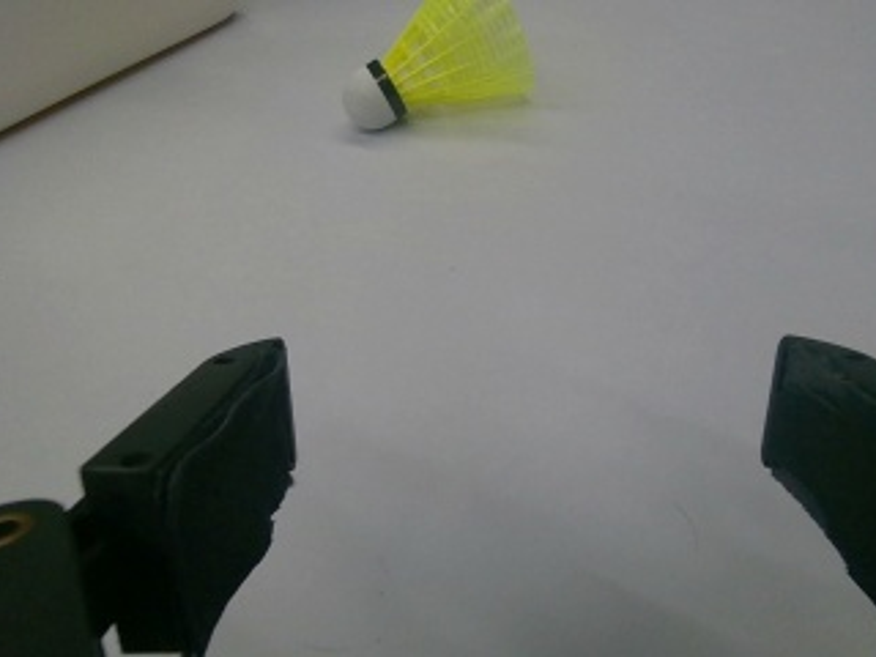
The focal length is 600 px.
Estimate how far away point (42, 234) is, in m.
0.242
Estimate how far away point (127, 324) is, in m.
0.198
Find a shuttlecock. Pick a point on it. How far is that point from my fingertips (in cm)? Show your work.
Where the fingertips would meet: pixel (525, 363), depth ≈ 11.2 cm
Shuttlecock: pixel (455, 61), depth ≈ 25.7 cm
Forward = object depth - fingertip depth = 25.7 - 11.2 = 14.5 cm
Right of the fingertips ≈ -1.8 cm
Down from the fingertips ≈ -12.2 cm
Straight-line distance = √(forward² + right² + down²) = √(14.5² + (-1.8)² + (-12.2)²) = 19.0 cm
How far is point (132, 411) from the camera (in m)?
0.171
